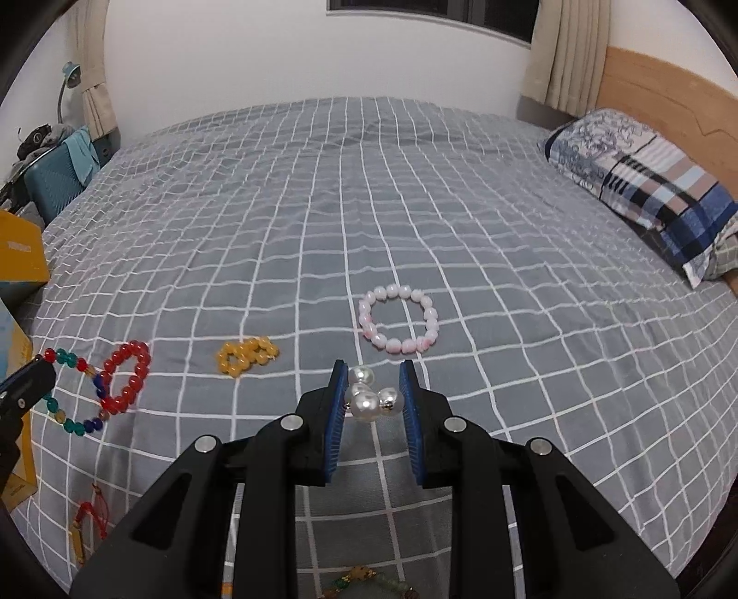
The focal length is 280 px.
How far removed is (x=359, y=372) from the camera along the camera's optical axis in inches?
4.84

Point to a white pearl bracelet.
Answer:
(367,399)

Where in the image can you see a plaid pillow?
[646,184]

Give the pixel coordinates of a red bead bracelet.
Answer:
(127, 376)

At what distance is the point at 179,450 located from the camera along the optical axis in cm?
14.7

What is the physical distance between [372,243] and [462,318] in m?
0.140

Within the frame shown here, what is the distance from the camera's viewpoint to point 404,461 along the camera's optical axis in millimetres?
162

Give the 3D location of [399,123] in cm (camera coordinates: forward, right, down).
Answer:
(69.9, 6.5, -50.8)

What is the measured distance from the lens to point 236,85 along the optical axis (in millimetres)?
717

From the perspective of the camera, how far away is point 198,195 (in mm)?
453

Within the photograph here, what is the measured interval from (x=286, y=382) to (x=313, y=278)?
11.5 cm

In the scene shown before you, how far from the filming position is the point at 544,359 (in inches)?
8.61

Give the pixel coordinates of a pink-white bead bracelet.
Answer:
(399, 318)

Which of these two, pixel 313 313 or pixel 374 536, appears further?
pixel 313 313

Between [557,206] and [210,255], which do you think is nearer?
[210,255]

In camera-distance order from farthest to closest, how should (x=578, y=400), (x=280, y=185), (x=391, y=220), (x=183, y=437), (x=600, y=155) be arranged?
1. (x=600, y=155)
2. (x=280, y=185)
3. (x=391, y=220)
4. (x=578, y=400)
5. (x=183, y=437)

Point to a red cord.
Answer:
(96, 515)

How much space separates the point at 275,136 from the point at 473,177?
0.540 m

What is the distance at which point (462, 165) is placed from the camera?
57.9cm

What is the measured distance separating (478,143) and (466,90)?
0.385 m

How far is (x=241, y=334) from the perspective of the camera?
0.222 metres

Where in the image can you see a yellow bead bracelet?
(245, 355)

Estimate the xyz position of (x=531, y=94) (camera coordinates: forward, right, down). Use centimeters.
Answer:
(74.4, 58.3, -77.9)
